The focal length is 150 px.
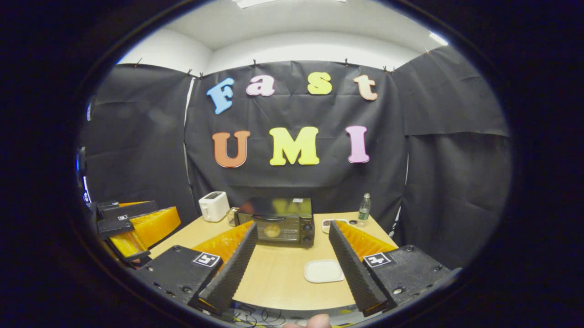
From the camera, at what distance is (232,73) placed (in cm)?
95.4

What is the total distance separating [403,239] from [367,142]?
0.964 m

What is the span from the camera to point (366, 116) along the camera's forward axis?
96.3 cm

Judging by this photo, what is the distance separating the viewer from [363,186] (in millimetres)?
993

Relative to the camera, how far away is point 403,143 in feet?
3.062

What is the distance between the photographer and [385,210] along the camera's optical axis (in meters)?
0.968

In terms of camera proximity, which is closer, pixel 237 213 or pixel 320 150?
pixel 237 213

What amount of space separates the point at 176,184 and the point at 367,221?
132.3 cm

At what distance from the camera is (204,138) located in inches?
37.76

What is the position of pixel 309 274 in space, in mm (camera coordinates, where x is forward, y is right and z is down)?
(386, 58, 440)

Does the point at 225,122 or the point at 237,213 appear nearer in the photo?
the point at 237,213

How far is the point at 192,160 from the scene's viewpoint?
95.6cm

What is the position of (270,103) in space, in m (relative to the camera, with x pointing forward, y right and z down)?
(1.006, -0.168, -0.548)

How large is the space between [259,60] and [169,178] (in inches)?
54.79

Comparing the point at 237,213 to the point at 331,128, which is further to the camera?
the point at 331,128

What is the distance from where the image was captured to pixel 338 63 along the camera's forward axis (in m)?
0.962

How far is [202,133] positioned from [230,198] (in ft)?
2.003

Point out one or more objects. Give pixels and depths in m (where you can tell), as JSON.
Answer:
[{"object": "small dish", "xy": [327, 222]}, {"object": "empty white plate", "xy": [324, 270], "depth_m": 0.403}, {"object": "oven", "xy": [280, 226], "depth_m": 0.572}]
